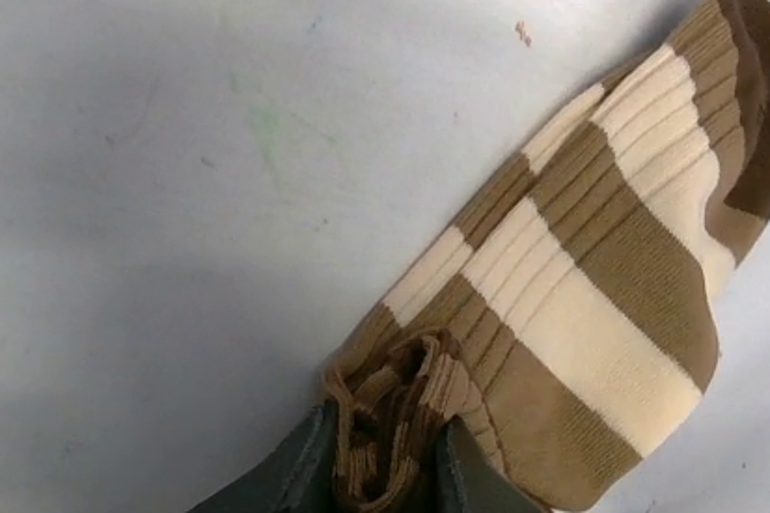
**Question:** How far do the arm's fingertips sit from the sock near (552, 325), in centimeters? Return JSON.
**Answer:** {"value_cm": 4.9}

